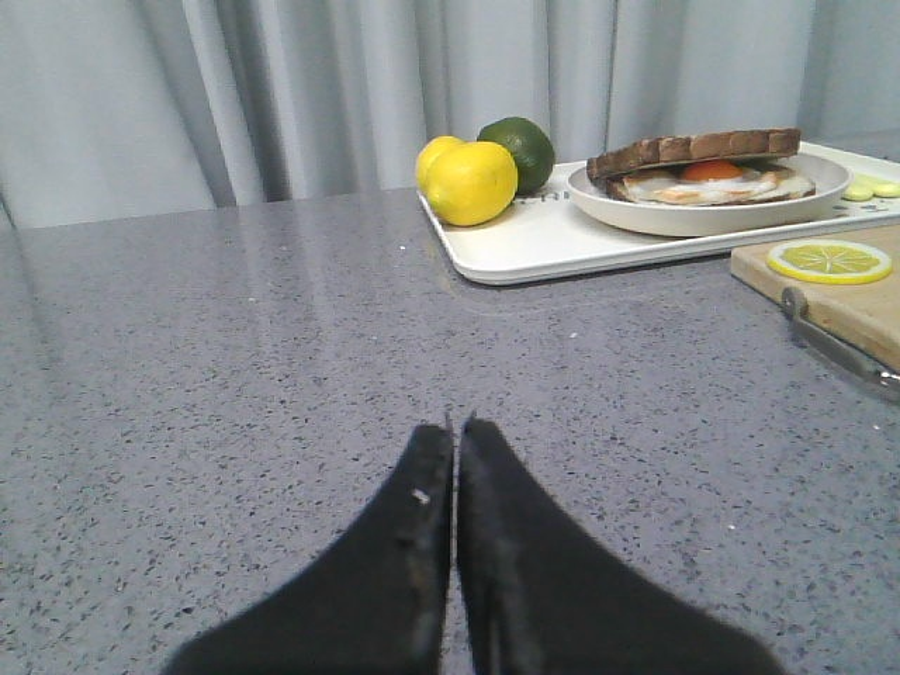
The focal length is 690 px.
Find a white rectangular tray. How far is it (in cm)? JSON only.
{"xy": [544, 239], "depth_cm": 49.7}
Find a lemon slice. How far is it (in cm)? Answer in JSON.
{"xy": [820, 260], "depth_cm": 36.6}
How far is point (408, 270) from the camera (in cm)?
47.0
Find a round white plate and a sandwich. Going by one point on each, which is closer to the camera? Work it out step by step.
Round white plate: at (651, 218), depth ≈ 45.4 cm
Sandwich: at (723, 168), depth ≈ 50.3 cm
Comparison: 45.4 < 50.3
Closer to the camera: round white plate
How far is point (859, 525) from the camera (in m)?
0.215
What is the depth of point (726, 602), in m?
0.193
